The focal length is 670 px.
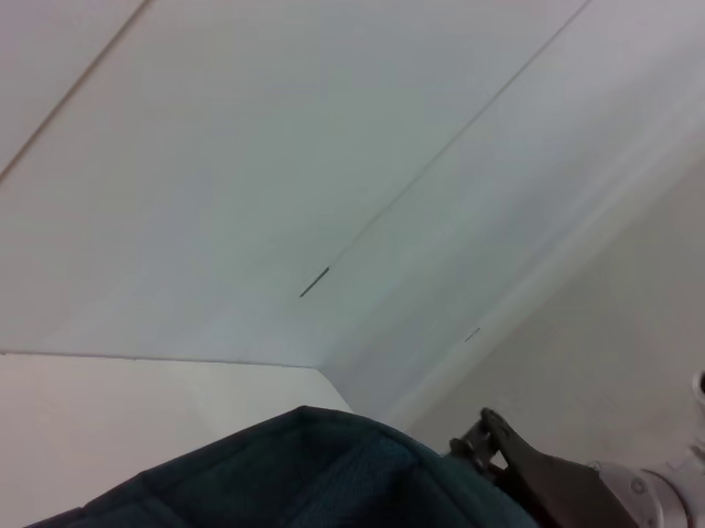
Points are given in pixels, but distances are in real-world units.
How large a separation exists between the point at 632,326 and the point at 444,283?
2.678 feet

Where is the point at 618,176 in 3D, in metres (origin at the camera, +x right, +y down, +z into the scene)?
(0.472, -0.157, 1.170)

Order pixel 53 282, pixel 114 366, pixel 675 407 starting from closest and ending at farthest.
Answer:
pixel 53 282 < pixel 114 366 < pixel 675 407

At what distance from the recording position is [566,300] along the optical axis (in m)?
1.636

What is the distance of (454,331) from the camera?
126.4 centimetres

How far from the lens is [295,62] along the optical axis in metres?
0.429

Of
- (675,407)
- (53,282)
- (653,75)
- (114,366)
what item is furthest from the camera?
(675,407)

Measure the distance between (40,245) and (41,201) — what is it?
0.038 m

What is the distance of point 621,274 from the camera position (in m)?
1.606

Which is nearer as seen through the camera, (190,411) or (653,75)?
(190,411)

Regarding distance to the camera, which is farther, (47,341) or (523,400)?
(523,400)

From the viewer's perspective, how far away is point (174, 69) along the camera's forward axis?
0.372 meters

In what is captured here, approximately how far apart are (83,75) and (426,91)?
0.299 meters

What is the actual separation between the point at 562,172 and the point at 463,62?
0.441 metres

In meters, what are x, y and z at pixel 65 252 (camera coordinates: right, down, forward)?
(-0.176, -0.009, 0.425)

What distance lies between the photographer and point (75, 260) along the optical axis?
437mm

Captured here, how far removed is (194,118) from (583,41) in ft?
1.456

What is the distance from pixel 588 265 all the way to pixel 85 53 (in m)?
1.478

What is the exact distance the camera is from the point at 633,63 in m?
0.806

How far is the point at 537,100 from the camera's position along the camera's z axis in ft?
2.331

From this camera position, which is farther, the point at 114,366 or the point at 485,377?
the point at 485,377

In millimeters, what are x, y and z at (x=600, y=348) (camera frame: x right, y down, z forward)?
(611, 195, 1617)

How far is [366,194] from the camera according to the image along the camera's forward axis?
62.2 cm
